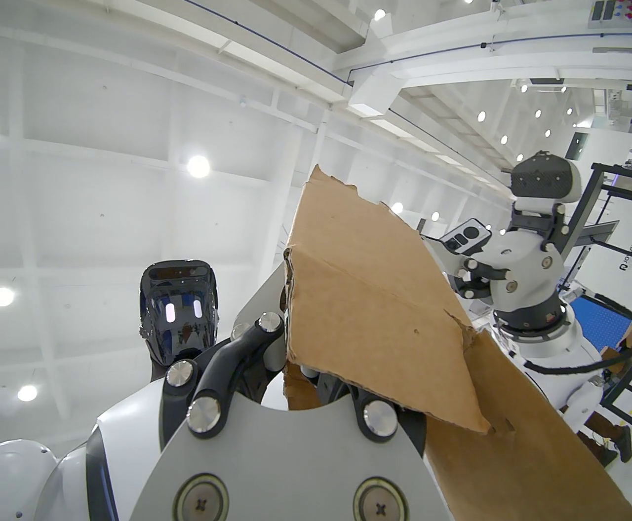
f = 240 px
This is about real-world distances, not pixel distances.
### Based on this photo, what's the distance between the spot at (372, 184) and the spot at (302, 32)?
266.0 cm

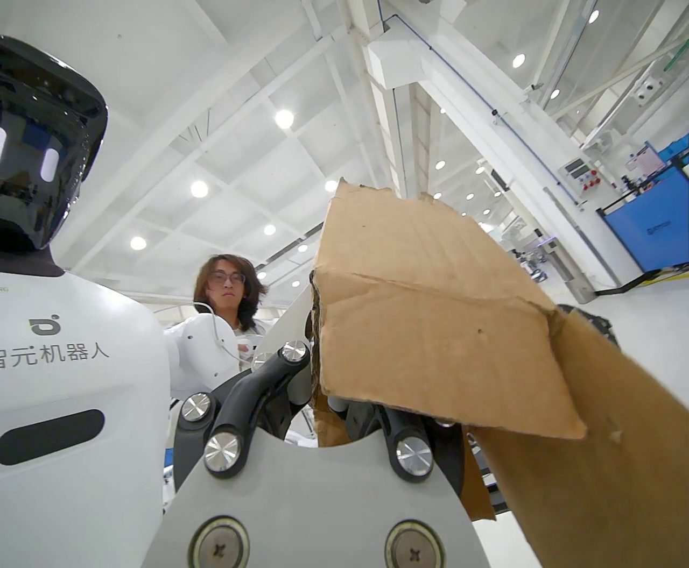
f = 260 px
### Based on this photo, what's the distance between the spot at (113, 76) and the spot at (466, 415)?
395.0 cm

